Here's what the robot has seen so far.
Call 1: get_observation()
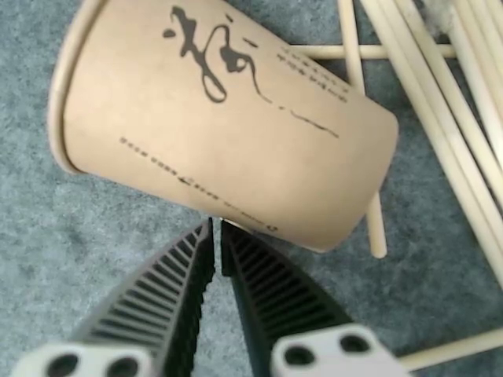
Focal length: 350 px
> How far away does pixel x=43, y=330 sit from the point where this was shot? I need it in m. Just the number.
0.153
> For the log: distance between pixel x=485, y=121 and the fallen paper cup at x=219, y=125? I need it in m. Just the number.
0.103
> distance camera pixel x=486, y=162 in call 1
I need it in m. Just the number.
0.132
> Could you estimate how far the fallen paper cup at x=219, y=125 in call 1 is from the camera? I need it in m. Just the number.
0.094
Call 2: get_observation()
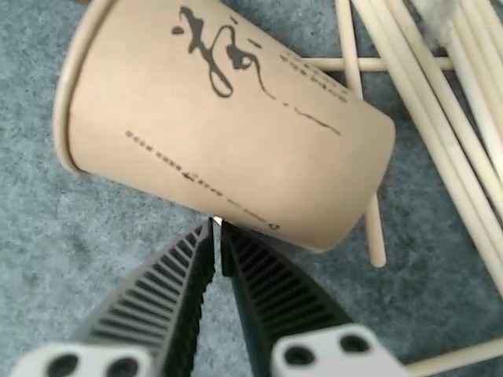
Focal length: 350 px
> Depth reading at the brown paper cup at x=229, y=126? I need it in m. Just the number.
0.096
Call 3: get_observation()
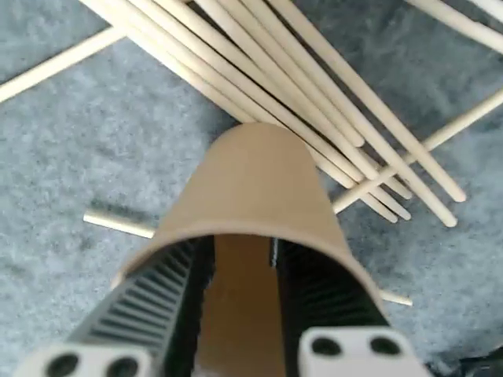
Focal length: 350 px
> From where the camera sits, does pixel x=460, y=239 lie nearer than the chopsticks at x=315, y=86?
No
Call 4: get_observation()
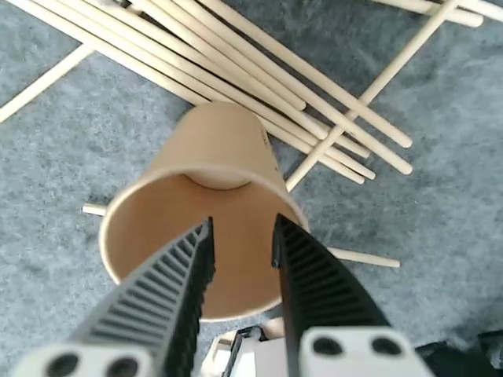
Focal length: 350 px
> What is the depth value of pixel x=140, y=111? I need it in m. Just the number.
0.191
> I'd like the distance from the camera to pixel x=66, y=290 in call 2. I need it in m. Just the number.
0.153
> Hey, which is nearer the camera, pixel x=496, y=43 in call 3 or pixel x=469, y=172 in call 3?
pixel x=496, y=43 in call 3
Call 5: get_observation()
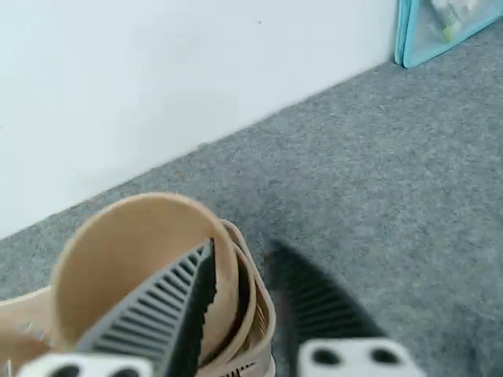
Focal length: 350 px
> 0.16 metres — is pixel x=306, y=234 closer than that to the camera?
No
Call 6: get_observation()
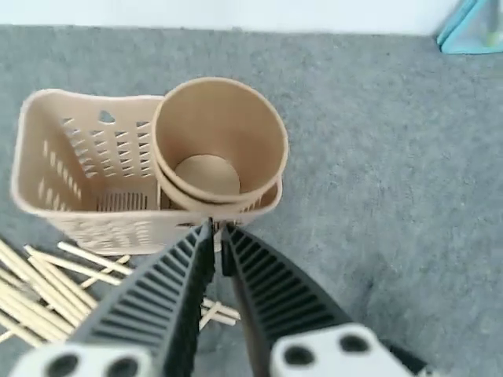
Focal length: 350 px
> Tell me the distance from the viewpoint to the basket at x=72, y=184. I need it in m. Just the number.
0.269
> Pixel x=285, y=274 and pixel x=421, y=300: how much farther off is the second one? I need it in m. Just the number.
0.261
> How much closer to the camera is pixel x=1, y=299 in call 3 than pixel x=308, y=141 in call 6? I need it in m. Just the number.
0.176
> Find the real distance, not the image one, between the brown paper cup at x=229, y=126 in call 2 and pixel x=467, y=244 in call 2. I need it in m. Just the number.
0.108
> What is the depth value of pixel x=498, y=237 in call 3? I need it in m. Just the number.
0.201
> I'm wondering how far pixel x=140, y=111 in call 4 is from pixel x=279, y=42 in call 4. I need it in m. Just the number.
0.081
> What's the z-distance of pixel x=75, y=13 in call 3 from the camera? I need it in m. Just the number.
0.137
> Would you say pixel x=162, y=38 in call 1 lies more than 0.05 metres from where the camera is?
Yes
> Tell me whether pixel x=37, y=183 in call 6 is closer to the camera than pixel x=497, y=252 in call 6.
Yes
